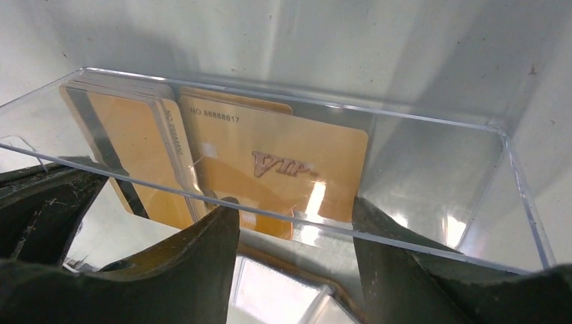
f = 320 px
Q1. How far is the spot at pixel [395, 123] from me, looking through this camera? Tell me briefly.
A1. The range from the camera to the spot at pixel [395, 123] is 12.2 centimetres.

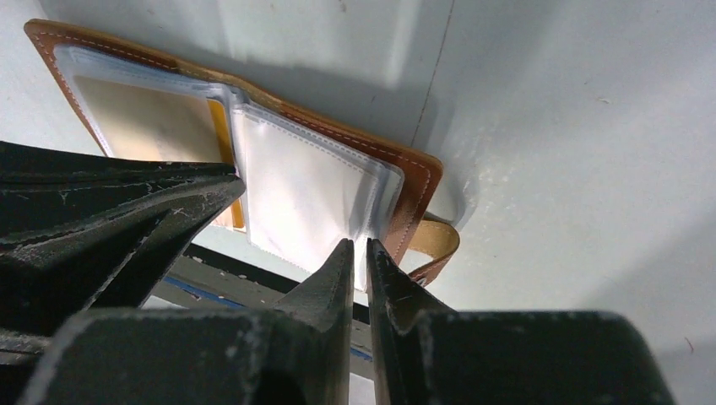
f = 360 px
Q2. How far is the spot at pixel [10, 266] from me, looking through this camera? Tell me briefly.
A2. The range from the camera to the spot at pixel [10, 266] is 9.4 centimetres.

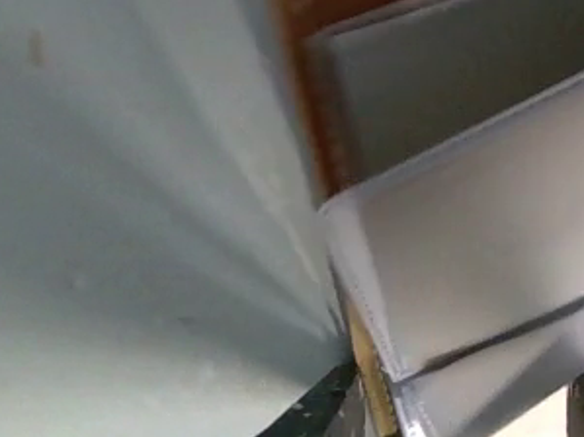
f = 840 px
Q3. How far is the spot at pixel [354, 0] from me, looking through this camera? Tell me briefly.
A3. The range from the camera to the spot at pixel [354, 0] is 10.4 centimetres.

